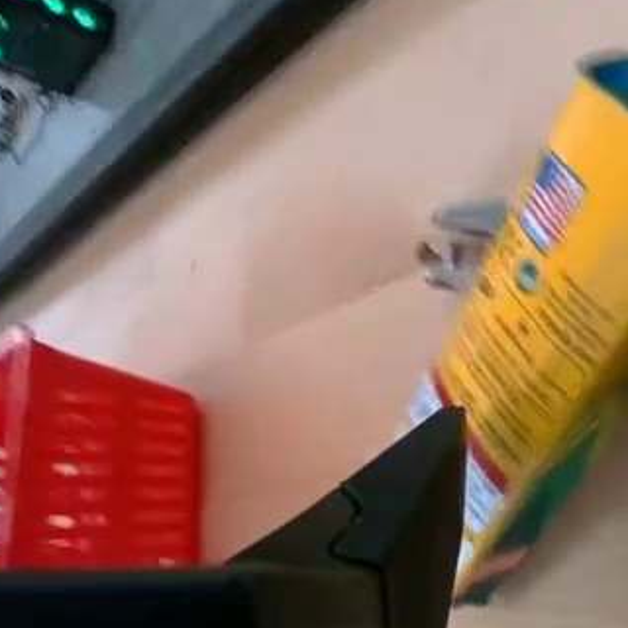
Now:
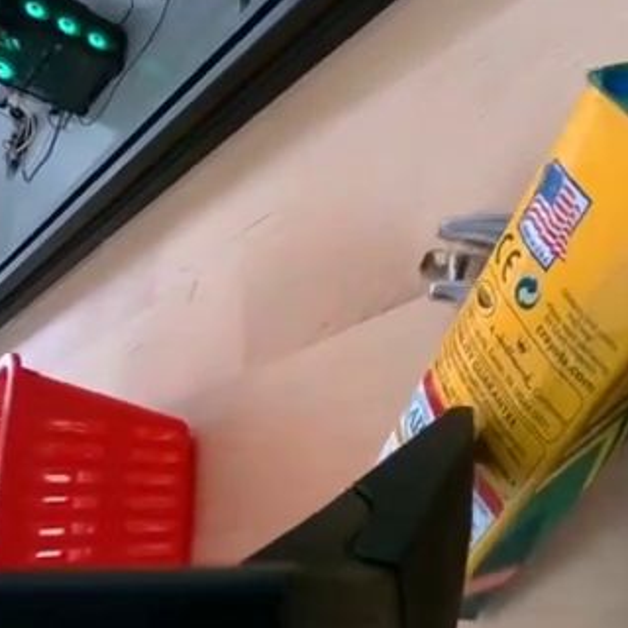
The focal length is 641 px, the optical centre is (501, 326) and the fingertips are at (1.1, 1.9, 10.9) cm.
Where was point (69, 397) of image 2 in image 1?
[78, 369]
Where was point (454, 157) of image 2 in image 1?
[447, 139]
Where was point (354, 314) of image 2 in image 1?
[351, 289]
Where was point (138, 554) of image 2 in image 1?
[148, 524]
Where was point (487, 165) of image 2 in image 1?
[480, 147]
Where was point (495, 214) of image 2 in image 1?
[491, 202]
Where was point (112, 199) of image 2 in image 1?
[110, 181]
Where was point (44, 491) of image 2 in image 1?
[55, 463]
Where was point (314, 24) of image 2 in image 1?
[308, 4]
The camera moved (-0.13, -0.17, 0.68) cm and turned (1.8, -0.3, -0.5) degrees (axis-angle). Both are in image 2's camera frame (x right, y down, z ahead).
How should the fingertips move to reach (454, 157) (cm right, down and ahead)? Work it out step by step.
Match in image 1: (447, 139)
Lens distortion: small
Corrected for the turn = (447, 139) rotated by (-1.8, 0.3, 0.5) degrees = (452, 160)
Disparity in y = 160 − 157 = 3 px, too small to triangulate
Depth ≈ 16.5 cm
Right of the camera = (x − centre x) × depth / focal length = (454 − 501) × 16.5 / 641 = -1.2 cm
Down from the camera = (y − centre y) × depth / focal length = (157 − 326) × 16.5 / 641 = -4.4 cm
From the fingertips = (right, down, depth) − fingertips = (-1.2, -4.4, 16.5) − (1.1, 1.9, 10.9) = (-2.3, -6.3, 5.6) cm
Is that point where the fingertips would close? no
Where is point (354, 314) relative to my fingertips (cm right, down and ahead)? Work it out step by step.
Match in image 1: (351, 289)
Lens distortion: small
Corrected for the turn = (351, 289) rotated by (-1.8, 0.3, 0.5) degrees = (355, 308)
Disparity in y = 308 − 314 = -6 px, too small to triangulate
Depth ≈ 17.7 cm
Right of the camera = (x − centre x) × depth / focal length = (354 − 501) × 17.7 / 641 = -4.1 cm
Down from the camera = (y − centre y) × depth / focal length = (314 − 326) × 17.7 / 641 = -0.3 cm
From the fingertips = (right, down, depth) − fingertips = (-4.1, -0.3, 17.7) − (1.1, 1.9, 10.9) = (-5.2, -2.2, 6.8) cm
Is that point where the fingertips would close? no
